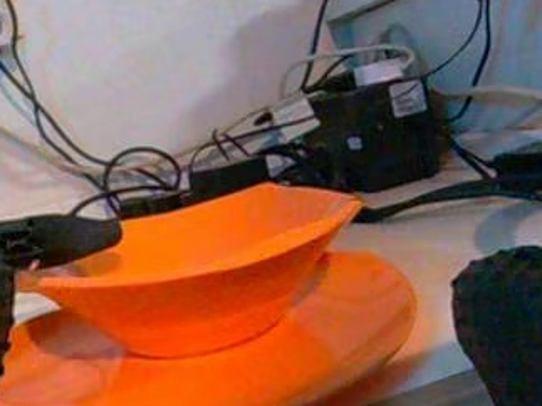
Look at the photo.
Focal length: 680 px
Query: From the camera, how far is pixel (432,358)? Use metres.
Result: 0.291 m
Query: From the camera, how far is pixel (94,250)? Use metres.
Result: 0.396 m
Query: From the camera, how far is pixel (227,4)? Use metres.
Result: 0.860 m
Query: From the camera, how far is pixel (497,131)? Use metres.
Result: 0.672 m
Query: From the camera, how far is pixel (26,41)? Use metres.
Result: 0.769 m
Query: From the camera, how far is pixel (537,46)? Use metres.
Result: 0.600 m
